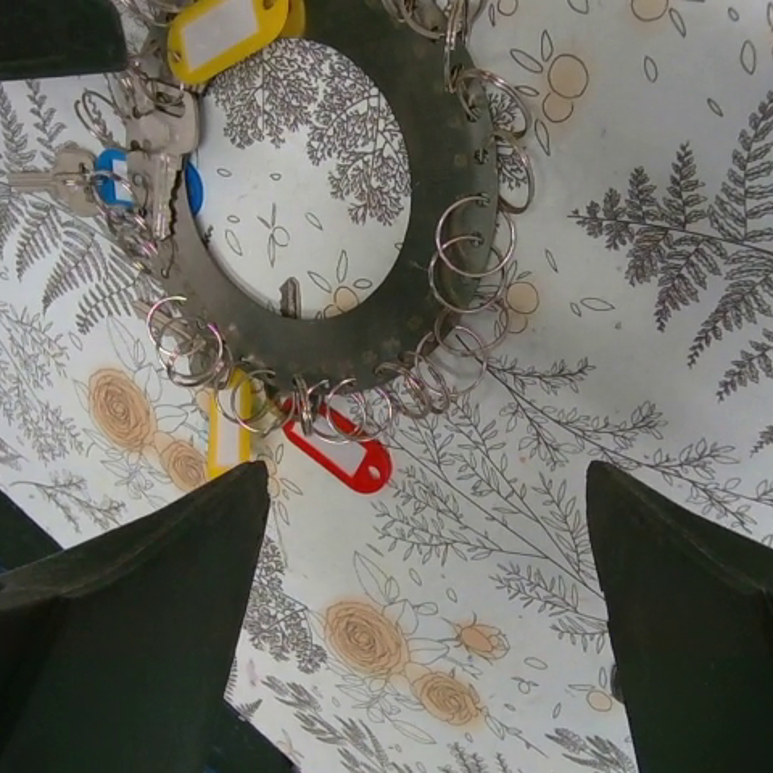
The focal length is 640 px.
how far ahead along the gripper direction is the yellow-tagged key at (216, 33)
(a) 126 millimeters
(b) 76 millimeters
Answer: a
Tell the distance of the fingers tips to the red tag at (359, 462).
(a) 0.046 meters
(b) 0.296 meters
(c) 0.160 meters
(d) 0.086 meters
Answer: d
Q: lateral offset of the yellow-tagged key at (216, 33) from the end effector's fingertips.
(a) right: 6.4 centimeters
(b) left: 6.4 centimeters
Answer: b
